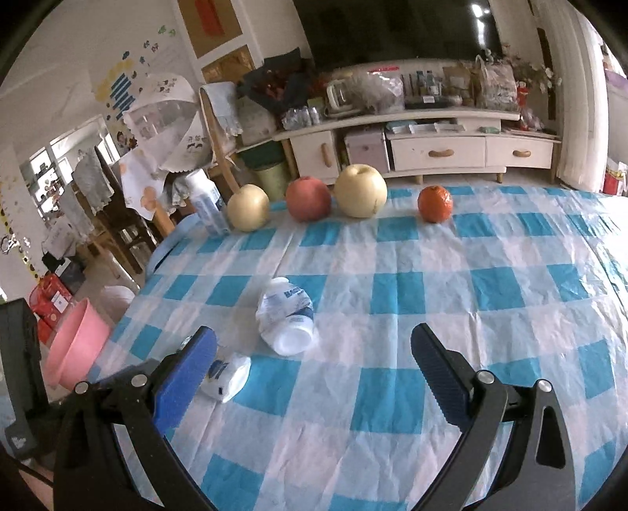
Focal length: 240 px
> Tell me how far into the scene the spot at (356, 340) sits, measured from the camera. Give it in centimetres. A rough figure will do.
It's roughly 21 centimetres from the lens.
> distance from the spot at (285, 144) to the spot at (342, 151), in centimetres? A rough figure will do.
It's about 34 centimetres.
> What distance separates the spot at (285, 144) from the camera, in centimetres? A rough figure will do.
Estimated at 130 centimetres.
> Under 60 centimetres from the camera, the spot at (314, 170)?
No.
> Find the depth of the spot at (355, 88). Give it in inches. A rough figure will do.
Depth: 43 inches.
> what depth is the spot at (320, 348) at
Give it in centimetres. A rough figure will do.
Somewhere near 22 centimetres.
